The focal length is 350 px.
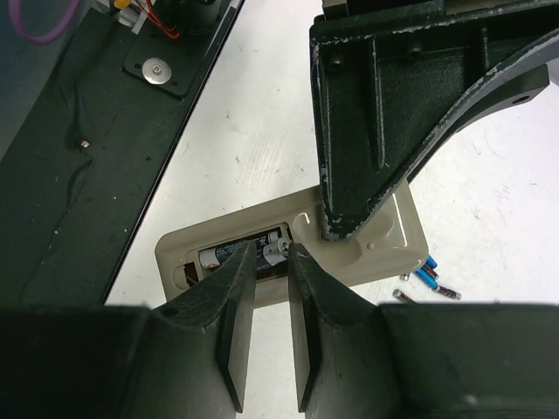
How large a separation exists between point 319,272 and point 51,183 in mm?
326

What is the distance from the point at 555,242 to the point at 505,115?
217 millimetres

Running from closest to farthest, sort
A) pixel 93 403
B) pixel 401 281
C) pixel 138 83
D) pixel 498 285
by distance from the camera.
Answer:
1. pixel 93 403
2. pixel 138 83
3. pixel 401 281
4. pixel 498 285

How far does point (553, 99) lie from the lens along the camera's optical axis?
22.72 inches

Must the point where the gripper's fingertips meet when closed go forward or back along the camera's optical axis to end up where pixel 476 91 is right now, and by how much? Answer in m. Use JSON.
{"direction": "back", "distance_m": 0.029}

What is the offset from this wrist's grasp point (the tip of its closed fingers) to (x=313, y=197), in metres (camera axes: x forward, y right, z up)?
(0.005, 0.019, 0.023)

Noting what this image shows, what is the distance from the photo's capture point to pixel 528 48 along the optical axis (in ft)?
0.373

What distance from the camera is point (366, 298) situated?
42.3 cm

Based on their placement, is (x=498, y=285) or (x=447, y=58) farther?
(x=498, y=285)

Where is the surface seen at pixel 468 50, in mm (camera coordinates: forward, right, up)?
(126, 71, 59)

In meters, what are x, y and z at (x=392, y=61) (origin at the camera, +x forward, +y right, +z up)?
(0.134, 0.045, 0.057)

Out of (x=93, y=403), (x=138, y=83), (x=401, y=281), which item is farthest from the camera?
(x=401, y=281)

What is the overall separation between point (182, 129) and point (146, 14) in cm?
12.8

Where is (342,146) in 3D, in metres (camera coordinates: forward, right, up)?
(0.140, 0.026, 0.025)

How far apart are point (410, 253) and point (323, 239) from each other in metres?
0.036

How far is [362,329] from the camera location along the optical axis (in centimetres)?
3.8

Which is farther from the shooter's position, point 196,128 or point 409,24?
point 196,128

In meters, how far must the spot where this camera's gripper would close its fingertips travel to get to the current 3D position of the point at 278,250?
0.006

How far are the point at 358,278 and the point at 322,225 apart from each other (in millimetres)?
28

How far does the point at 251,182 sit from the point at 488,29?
295 mm

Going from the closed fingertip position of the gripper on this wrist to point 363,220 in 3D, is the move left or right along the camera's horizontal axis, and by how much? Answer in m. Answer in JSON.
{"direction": "right", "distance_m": 0.038}

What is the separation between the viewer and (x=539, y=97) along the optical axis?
0.566 meters

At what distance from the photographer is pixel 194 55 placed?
38.3cm

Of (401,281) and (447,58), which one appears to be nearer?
(447,58)

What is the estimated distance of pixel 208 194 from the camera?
1.236ft

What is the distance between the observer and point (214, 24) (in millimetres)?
390

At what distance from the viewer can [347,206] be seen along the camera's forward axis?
0.140 meters
